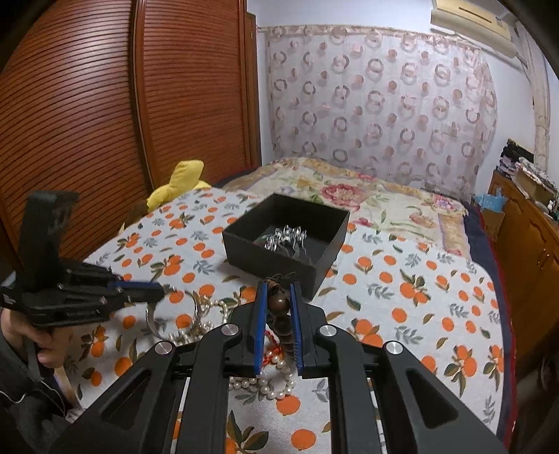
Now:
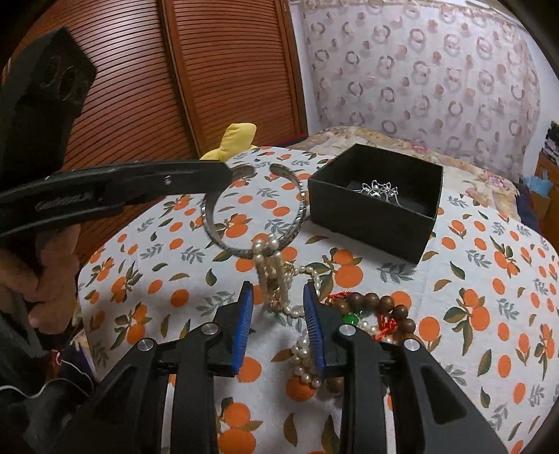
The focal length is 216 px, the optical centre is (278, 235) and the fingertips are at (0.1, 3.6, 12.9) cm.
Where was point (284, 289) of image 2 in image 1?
[199, 318]
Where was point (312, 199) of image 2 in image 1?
[227, 247]
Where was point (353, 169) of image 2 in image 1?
[273, 214]
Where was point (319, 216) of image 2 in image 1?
[233, 260]
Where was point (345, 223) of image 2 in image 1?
[252, 267]
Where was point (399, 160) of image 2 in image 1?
[311, 207]
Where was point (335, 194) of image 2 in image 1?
[241, 245]
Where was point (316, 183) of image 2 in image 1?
[228, 235]
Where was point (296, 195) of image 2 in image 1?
[221, 239]
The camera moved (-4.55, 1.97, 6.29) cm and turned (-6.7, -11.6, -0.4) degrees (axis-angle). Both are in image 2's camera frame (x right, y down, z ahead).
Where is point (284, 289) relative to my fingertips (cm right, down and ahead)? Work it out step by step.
Same point in image 1: (199, 318)
Lens distortion: too large to triangulate
Depth by eye ≈ 13.7 cm
Right of the camera = (x - centre x) · depth / focal length = (284 - 278) · 13.7 / 216 = 0.4 cm
Down from the camera = (y - centre y) · depth / focal length = (289 - 235) · 13.7 / 216 = 3.4 cm
Offset = (right, down, depth) - fingertips = (0.4, 3.4, 13.7) - (0.1, 3.6, 12.9) = (0.3, -0.2, 0.8) cm
Between the fingers? maybe
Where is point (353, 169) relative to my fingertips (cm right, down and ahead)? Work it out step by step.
Same point in image 1: (273, 214)
Lens distortion: too large to triangulate
Depth by eye ≈ 28.3 cm
Right of the camera ≈ 10.7 cm
Down from the camera ≈ -9.4 cm
Offset = (right, down, depth) - fingertips = (10.7, -9.4, 28.3) - (0.1, 3.6, 12.9) = (10.6, -13.0, 15.4) cm
Between the fingers? no
